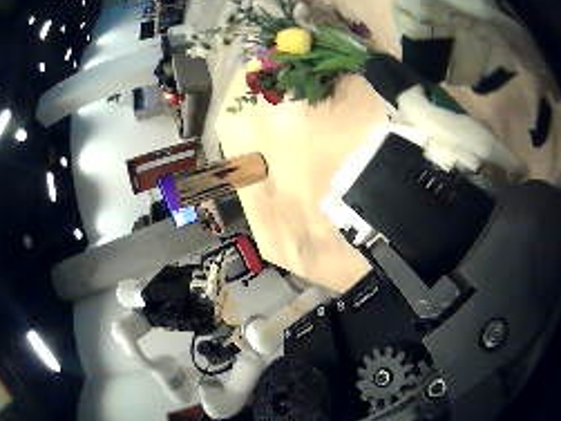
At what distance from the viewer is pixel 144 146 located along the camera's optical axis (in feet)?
10.269

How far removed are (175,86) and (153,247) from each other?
2.701 m

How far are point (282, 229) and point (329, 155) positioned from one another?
0.335m

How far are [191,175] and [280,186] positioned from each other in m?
0.259

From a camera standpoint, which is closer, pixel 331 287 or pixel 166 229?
pixel 331 287

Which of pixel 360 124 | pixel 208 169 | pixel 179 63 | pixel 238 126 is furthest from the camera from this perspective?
pixel 179 63

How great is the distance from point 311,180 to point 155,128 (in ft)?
15.264

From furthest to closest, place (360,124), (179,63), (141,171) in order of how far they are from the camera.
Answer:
(141,171), (179,63), (360,124)

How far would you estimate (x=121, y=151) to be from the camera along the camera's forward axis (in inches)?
110.92

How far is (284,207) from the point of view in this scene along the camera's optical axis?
1.737ft

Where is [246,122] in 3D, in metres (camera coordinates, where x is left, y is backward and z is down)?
(0.112, -0.523, -0.298)

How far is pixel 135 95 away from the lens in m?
2.467

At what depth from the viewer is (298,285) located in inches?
89.37

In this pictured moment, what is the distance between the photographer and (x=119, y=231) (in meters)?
2.857

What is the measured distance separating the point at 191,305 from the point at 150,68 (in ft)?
13.590

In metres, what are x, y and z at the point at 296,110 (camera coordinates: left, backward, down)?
(-0.037, -0.343, -0.222)

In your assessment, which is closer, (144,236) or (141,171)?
(144,236)

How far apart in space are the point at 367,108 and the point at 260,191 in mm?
465

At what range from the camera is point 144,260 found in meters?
1.962

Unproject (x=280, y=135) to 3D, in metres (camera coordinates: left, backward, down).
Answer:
(-0.001, -0.418, -0.195)

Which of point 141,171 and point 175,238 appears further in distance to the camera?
point 141,171

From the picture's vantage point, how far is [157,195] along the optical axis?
3.368 m

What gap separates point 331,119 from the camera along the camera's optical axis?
285 millimetres
